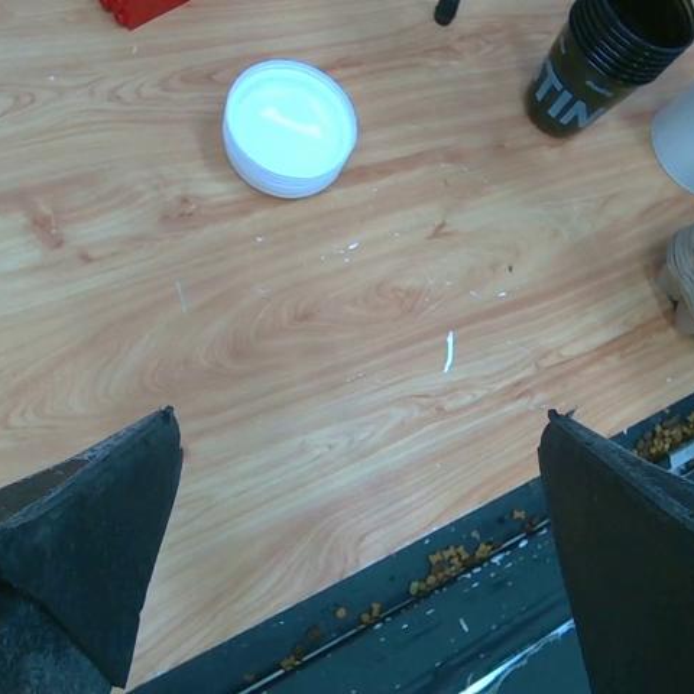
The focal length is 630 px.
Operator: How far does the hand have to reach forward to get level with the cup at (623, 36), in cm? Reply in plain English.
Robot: Ignoring sideways offset, the cup at (623, 36) is ahead of the fingertips along the gripper's pointing direction by 38.8 centimeters.
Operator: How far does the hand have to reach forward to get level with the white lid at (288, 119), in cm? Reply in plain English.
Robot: Ignoring sideways offset, the white lid at (288, 119) is ahead of the fingertips along the gripper's pointing direction by 32.5 centimeters.
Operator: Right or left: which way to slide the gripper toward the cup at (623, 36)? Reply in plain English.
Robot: From the hand's current position, the cup at (623, 36) is to the right.
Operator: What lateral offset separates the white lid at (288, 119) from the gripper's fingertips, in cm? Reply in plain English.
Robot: The TCP must translate sideways to align with the white lid at (288, 119), by 5.4 centimeters to the left.
